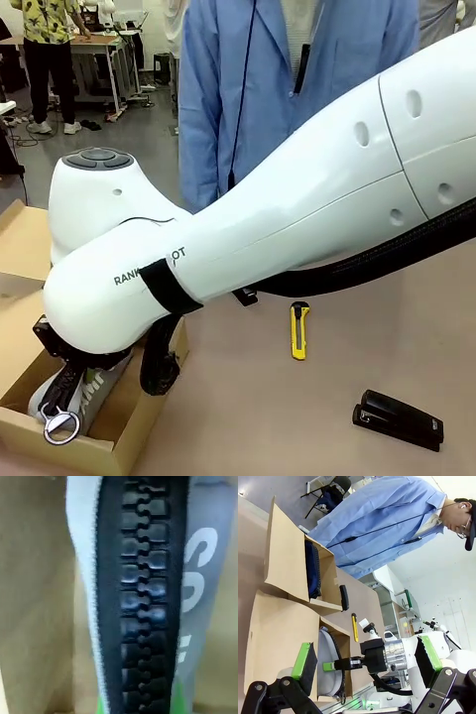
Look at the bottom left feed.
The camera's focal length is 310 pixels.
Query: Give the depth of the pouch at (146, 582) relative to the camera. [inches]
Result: 3.2 inches
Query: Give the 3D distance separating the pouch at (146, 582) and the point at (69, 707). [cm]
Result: 18.1 centimetres
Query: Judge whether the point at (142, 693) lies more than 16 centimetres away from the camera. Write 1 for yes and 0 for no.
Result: 0
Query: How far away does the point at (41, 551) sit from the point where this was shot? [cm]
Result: 15.3 centimetres
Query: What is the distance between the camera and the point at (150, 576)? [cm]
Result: 8.2 centimetres
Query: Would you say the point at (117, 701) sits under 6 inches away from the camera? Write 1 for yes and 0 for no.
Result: 1
